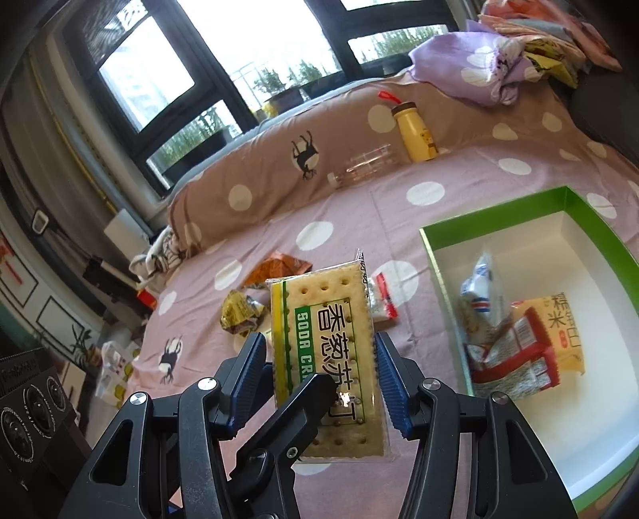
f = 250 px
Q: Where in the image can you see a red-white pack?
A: (515, 359)
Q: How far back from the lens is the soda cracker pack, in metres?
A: 0.121
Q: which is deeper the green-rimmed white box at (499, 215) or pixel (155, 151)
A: pixel (155, 151)
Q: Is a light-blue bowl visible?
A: No.
